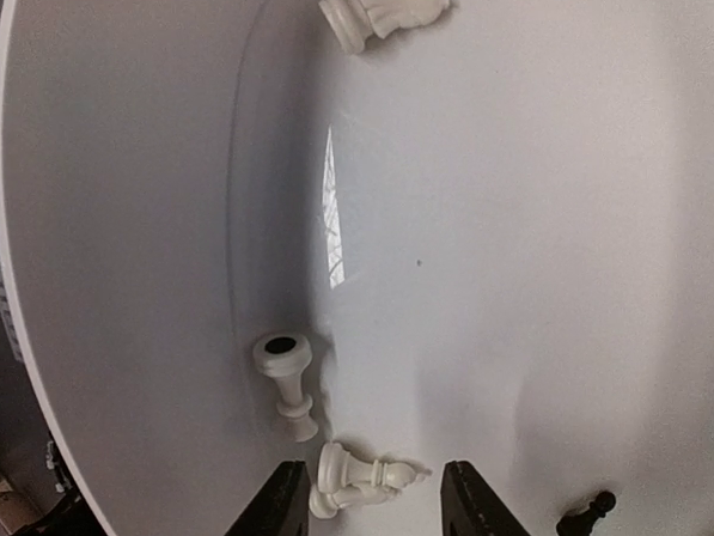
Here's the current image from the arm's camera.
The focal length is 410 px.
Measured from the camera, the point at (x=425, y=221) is 0.110 m away.
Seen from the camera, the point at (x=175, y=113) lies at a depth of 0.087 m.
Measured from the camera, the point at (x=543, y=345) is 0.108 m away.
